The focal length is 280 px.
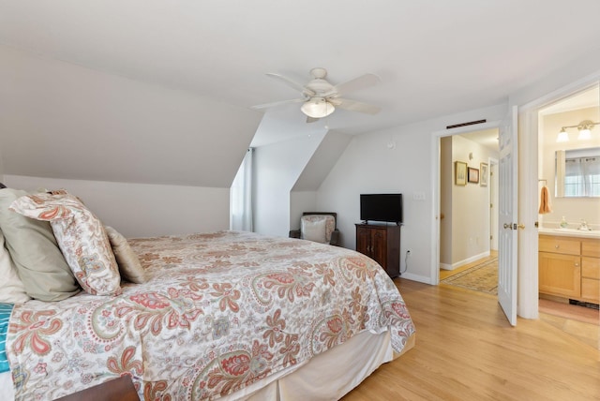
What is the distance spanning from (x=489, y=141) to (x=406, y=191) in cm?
241

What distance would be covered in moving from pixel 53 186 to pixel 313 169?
3.54 meters

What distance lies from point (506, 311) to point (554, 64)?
2.29 meters

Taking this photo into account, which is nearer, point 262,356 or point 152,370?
point 152,370

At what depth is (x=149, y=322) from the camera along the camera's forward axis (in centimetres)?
110

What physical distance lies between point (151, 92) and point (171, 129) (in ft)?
1.67

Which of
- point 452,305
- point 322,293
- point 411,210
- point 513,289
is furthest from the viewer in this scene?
point 411,210

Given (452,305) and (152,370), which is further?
(452,305)

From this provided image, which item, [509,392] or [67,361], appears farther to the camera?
[509,392]

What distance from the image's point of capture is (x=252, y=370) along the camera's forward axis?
1.33 meters

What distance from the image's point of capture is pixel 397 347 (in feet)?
6.40

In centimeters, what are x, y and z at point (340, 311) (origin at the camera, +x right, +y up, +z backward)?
(25, -68, -171)

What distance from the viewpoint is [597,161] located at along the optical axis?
327 cm

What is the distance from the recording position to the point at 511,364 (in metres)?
2.04

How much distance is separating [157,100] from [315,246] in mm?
2203

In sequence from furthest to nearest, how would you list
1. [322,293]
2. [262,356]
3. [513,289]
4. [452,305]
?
[452,305], [513,289], [322,293], [262,356]

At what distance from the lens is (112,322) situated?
105 centimetres

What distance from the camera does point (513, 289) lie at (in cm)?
261

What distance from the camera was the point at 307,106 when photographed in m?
2.40

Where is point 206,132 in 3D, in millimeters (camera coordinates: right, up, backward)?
(-1152, 839, -3457)

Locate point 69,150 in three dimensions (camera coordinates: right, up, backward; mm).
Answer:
(-2388, 520, -2904)

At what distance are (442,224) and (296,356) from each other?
403cm

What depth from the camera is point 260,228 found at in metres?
5.80
